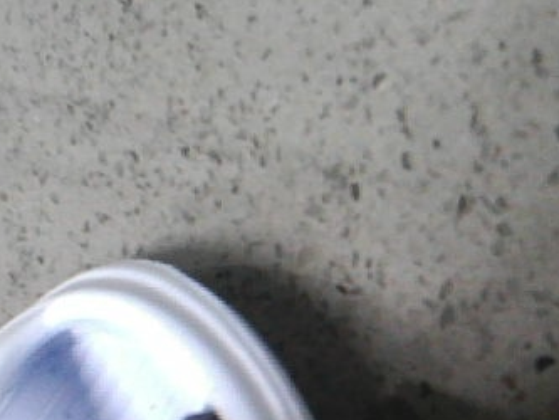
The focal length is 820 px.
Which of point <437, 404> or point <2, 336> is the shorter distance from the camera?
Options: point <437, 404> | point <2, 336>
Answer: point <437, 404>
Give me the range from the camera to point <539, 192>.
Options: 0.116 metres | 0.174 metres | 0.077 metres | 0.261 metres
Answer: 0.116 metres
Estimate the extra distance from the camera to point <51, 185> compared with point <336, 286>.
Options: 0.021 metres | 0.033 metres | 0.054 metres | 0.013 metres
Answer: 0.054 metres
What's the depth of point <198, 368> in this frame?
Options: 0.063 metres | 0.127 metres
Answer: 0.127 metres
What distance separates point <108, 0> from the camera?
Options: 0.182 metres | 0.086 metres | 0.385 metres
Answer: 0.182 metres
